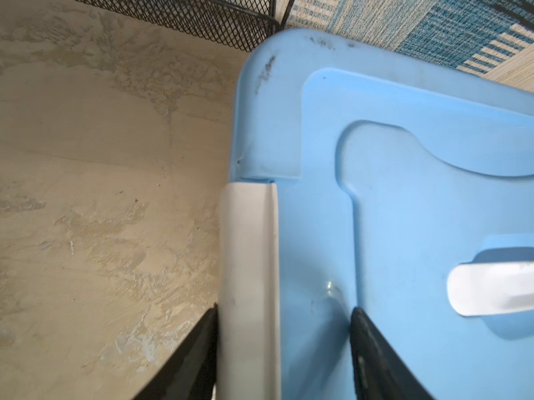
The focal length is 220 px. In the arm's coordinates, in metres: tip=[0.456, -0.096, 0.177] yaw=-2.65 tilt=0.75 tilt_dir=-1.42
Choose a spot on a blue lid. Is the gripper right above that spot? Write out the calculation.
Blue lid: at (431, 169)
Where the gripper would land: (283, 323)
Gap right in the picture ≈ 0.082 m
Gap up in the picture ≈ 0.068 m
Picture right, in the arm's axes = (cos(yaw), sin(yaw)) = (cos(-2.65), sin(-2.65)) = (-0.882, -0.472)
Picture up, in the arm's axes = (-sin(yaw), cos(yaw)) = (0.472, -0.882)
Move = gap right × picture right + gap up × picture up = 0.082 × (-0.882, -0.472) + 0.068 × (0.472, -0.882) = (-0.040, -0.099) m
Goal = tip + move = (0.456, -0.096) + (-0.040, -0.099) = (0.416, -0.195) m
Length of the move = √((-0.040)² + (-0.099)²) = 0.107 m
Lined up (within 0.02 m)? 0.107 ≥ 0.02, so no
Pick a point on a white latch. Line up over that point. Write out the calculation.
White latch: at (489, 288)
Where the gripper would land: (283, 323)
Gap right in the picture ≈ 0.114 m
Gap up in the picture ≈ 0.008 m
Picture right, in the arm's axes = (cos(yaw), sin(yaw)) = (cos(-2.65), sin(-2.65)) = (-0.882, -0.472)
Picture up, in the arm's axes = (-sin(yaw), cos(yaw)) = (0.472, -0.882)
Move = gap right × picture right + gap up × picture up = 0.114 × (-0.882, -0.472) + 0.008 × (0.472, -0.882) = (-0.097, -0.061) m
Goal = tip + move = (0.456, -0.096) + (-0.097, -0.061) = (0.359, -0.157) m
Length of the move = √((-0.097)² + (-0.061)²) = 0.115 m
Already lined up (within 0.02 m)? 0.115 ≥ 0.02, so no
